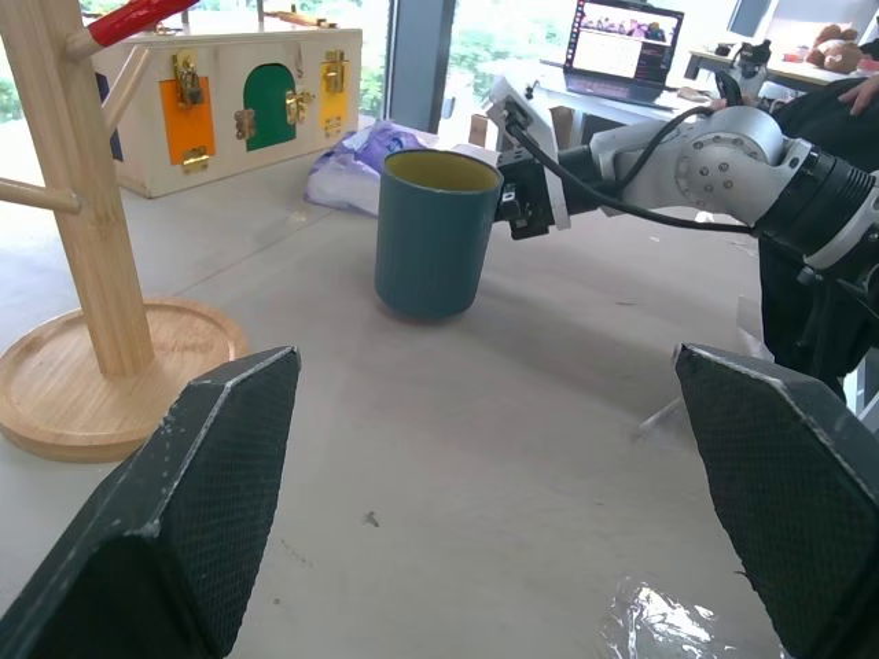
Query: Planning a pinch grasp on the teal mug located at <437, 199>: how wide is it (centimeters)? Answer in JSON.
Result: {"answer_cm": 7.0}
